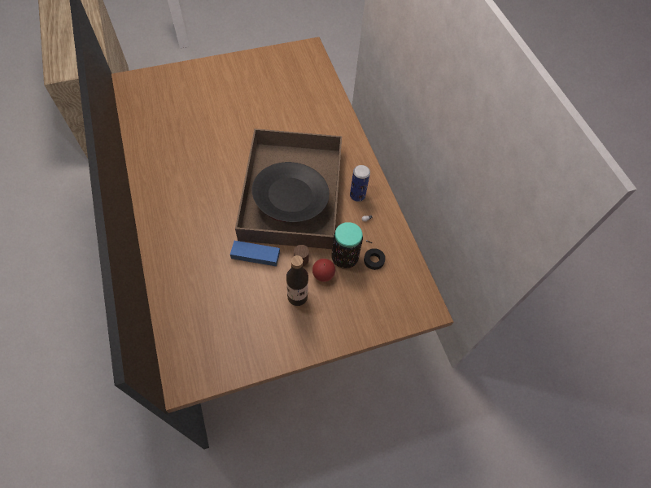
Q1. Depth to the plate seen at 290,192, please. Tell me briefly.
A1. Looks like 1.56 meters.

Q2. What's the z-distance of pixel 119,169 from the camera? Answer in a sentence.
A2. It's 1.51 meters away.

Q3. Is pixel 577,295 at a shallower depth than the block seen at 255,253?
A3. no

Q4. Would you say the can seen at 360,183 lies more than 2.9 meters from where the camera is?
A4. no

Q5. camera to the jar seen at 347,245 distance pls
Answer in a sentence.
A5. The camera is 1.38 meters from the jar seen at 347,245.

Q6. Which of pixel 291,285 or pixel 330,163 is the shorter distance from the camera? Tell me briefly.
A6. Pixel 291,285, by the look of it.

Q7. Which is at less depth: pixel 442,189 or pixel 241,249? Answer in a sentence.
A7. It looks like pixel 241,249 is nearer.

